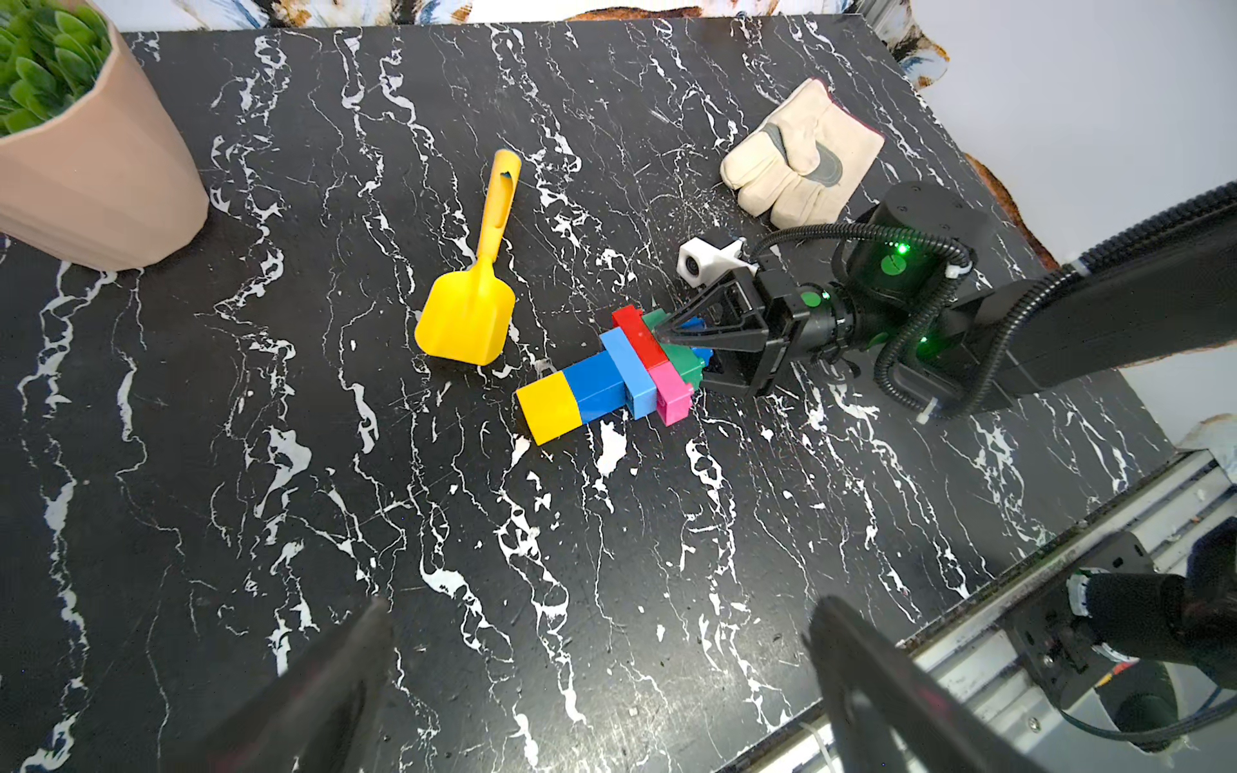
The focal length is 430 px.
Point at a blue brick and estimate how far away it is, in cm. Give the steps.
Pixel: (642, 390)
Edge pixels: (614, 329), (648, 413)
Apparent span = sqrt((648 - 614)^2 + (413 - 329)^2) = 91 px
Physical span: about 6.7 cm
Distance = focal length * physical span / apparent span = 430 * 6.7 / 91 = 31.7 cm
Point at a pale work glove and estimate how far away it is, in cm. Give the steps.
Pixel: (801, 162)
Edge pixels: (760, 125), (846, 202)
Apparent span = sqrt((846 - 760)^2 + (202 - 125)^2) = 115 px
Physical span: about 13.3 cm
Distance = focal length * physical span / apparent span = 430 * 13.3 / 115 = 49.7 cm
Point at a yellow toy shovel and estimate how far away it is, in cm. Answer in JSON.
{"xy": [466, 315], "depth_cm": 34.1}
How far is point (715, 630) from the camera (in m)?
0.324
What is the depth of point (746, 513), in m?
0.360
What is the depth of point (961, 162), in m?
0.604
